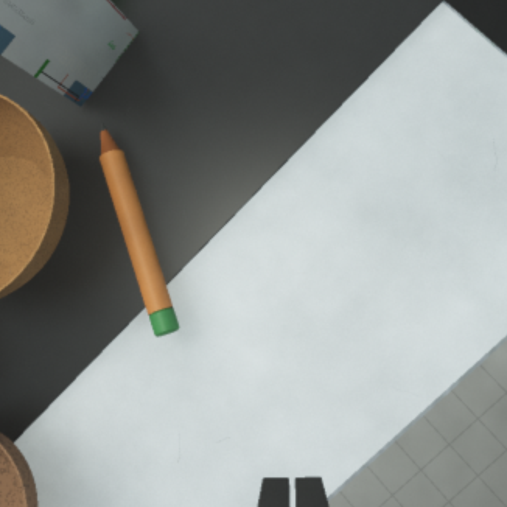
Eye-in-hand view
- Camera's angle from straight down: 13 degrees
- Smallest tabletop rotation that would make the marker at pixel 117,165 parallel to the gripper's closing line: 72 degrees
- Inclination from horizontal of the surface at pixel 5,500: 0 degrees
